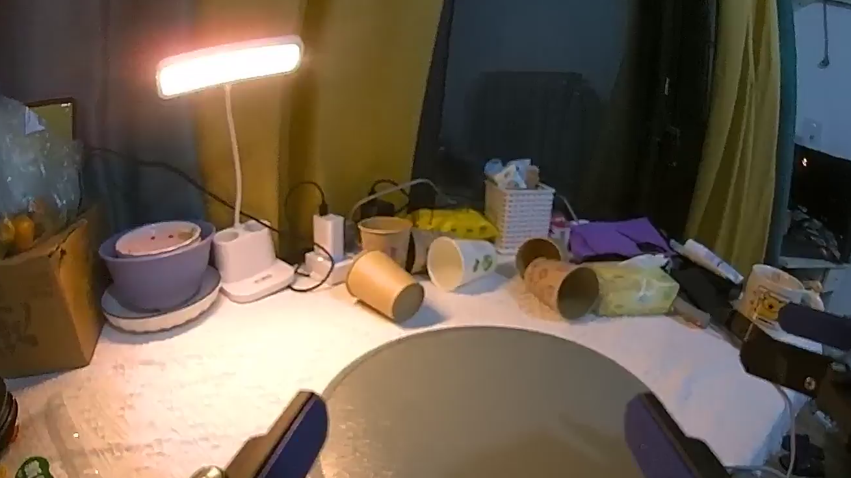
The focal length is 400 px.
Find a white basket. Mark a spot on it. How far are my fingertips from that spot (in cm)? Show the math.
Where the fingertips would meet: at (470, 394), depth ≈ 13.1 cm
White basket: at (520, 214), depth ≈ 68.1 cm
Ahead = object depth − fingertip depth = 68.1 − 13.1 = 55.0 cm
Right of the fingertips ≈ 8.5 cm
Down from the fingertips ≈ -16.8 cm
Distance = √(ahead² + right² + down²) = √(55.0² + 8.5² + (-16.8)²) = 58.1 cm
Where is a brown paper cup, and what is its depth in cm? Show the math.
Pixel: (567, 288)
Edges: (525, 282), (597, 297)
Span in pixels = √((597 − 525)² + (297 − 282)²) = 74 px
True span ≈ 10.0 cm
Distance from the camera = focal length × true span / span in pixels = 400 × 10.0 / 74 = 54.1 cm
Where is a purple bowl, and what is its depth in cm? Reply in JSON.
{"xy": [151, 282], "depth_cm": 34.6}
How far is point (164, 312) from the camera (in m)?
0.367
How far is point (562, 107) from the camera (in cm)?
90.2
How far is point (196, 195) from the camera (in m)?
0.447
